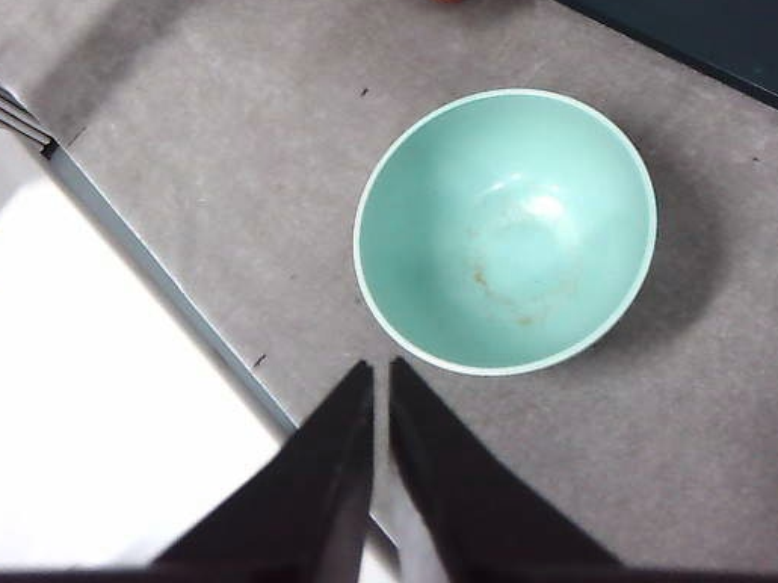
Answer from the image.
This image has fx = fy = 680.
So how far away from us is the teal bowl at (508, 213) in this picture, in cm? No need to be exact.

The camera is 32 cm from the teal bowl at (508, 213).

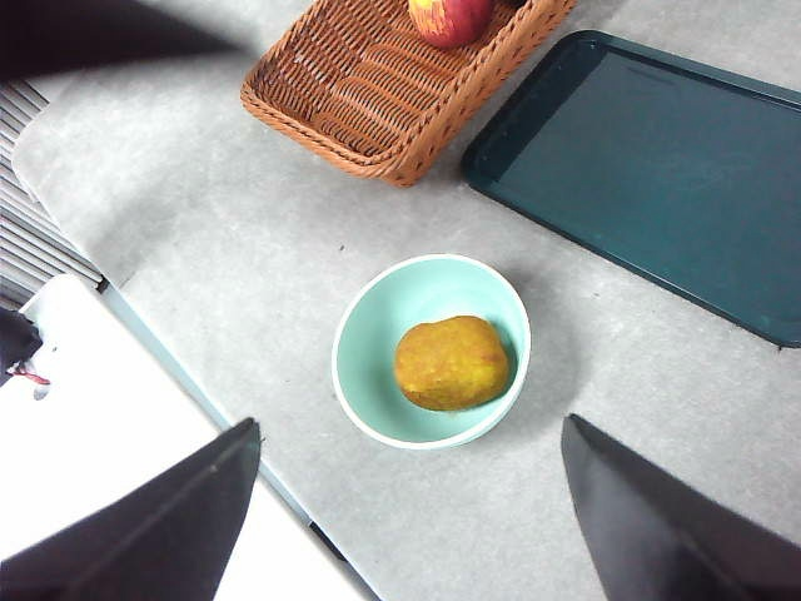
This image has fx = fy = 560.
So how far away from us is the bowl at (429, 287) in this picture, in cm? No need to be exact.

The camera is 38 cm from the bowl at (429, 287).

